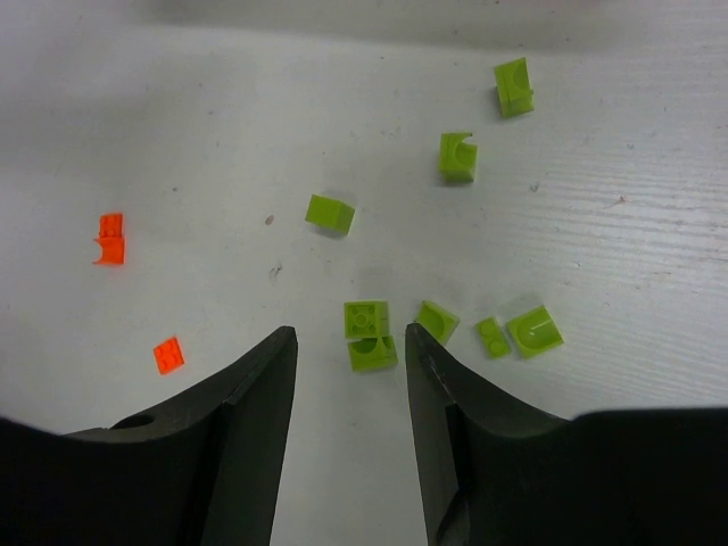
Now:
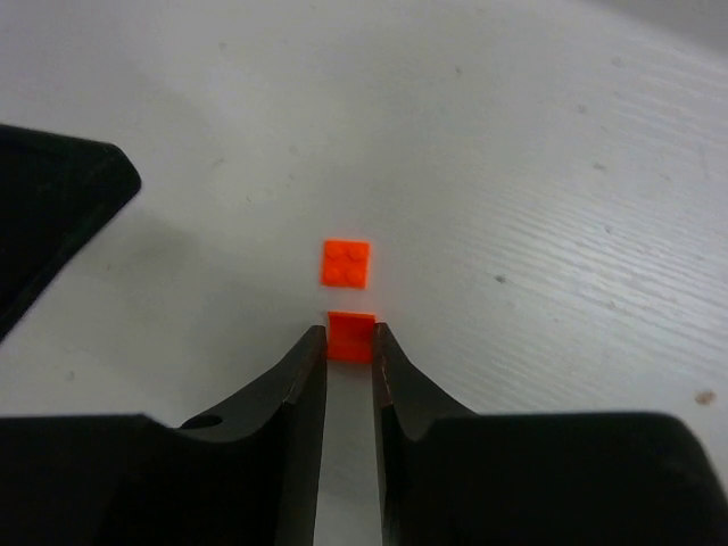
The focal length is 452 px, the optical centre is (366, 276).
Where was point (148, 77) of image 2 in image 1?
[25, 140]
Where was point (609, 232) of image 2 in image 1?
[218, 146]
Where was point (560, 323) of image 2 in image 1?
[202, 203]
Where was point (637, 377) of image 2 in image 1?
[238, 219]
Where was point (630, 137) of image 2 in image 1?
[222, 91]
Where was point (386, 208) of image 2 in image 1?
[125, 170]
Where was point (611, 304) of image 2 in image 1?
[223, 184]
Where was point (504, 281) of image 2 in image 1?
[176, 189]
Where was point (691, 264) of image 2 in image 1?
[255, 149]
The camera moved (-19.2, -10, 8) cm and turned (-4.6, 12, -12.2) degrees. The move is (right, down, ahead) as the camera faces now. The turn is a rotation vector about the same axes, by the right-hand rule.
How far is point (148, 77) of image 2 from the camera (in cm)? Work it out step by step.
Same point in image 1: (25, 140)
Lens distortion: small
With the camera's turn undone = (25, 140) rotated by (4.6, -12, 12.2) degrees = (-118, -34)
Parallax in x = -118 − 148 = -266 px
Pixels from centre = -118 − 366 = -484 px
Depth = (focal length × move right − pixels from centre × move ahead) ÷ parallax = (452 × (-19.2) − (-484) × 8) ÷ (-266) = (-8678.4 − (-3872)) ÷ (-266) = -4806.4 ÷ (-266) = 18.1 cm
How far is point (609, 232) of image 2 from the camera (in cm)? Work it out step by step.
Same point in image 1: (218, 146)
Lens distortion: small
With the camera's turn undone = (218, 146) rotated by (4.6, -12, 12.2) degrees = (138, 48)
Parallax in x = 138 − 609 = -471 px
Pixels from centre = 138 − 366 = -228 px
Depth = (focal length × move right − pixels from centre × move ahead) ÷ parallax = (452 × (-19.2) − (-228) × 8) ÷ (-471) = (-8678.4 − (-1824)) ÷ (-471) = -6854.4 ÷ (-471) = 14.6 cm
